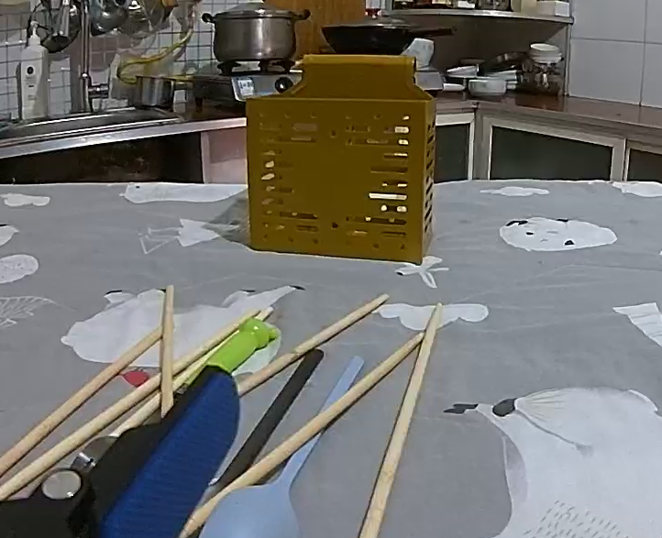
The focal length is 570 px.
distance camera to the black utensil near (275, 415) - 0.275 m
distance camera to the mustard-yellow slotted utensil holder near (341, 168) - 0.451 m
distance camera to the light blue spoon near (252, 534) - 0.191 m
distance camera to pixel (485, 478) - 0.224 m
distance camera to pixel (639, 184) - 0.655 m
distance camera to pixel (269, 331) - 0.343 m
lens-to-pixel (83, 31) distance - 1.469 m
